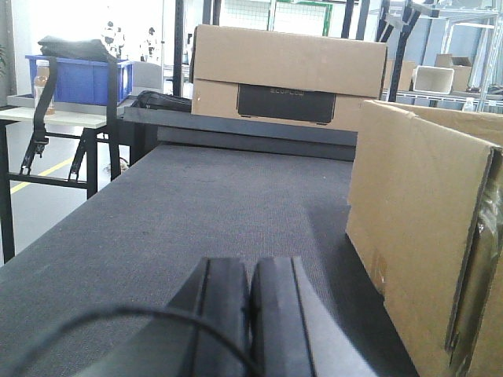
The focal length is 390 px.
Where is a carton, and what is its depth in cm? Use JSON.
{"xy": [254, 75], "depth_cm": 100.6}
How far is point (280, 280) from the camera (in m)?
0.091
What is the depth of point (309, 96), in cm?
103.4
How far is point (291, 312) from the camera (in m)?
0.080
